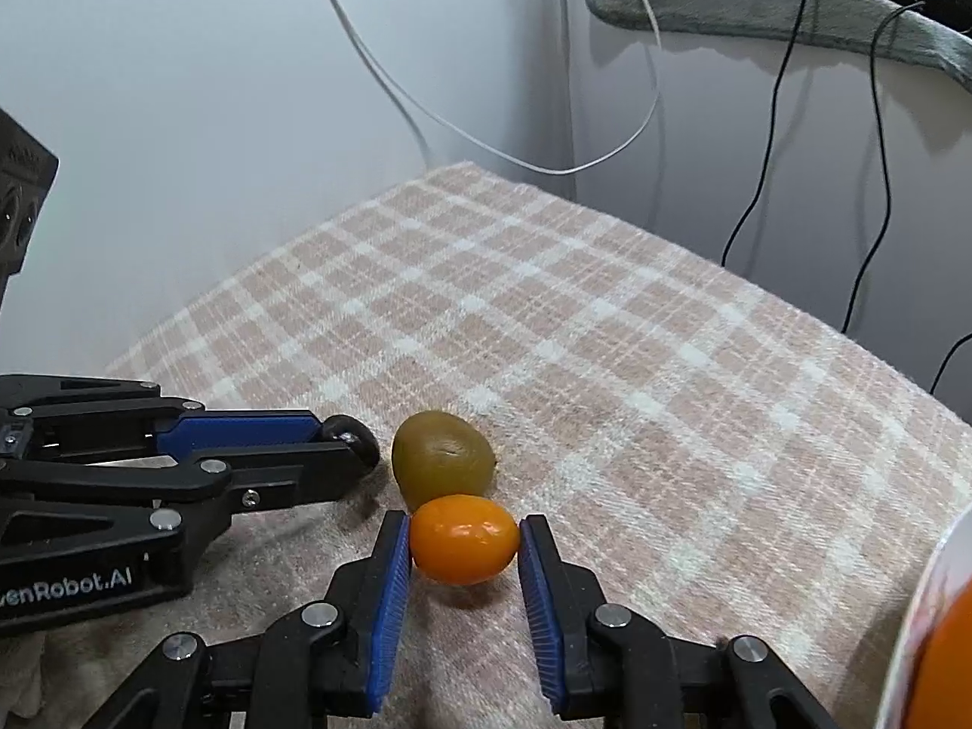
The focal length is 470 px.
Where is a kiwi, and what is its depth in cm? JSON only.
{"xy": [441, 455], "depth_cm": 14.1}
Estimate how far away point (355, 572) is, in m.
0.096
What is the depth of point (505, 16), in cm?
30.4
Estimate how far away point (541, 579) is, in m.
0.093
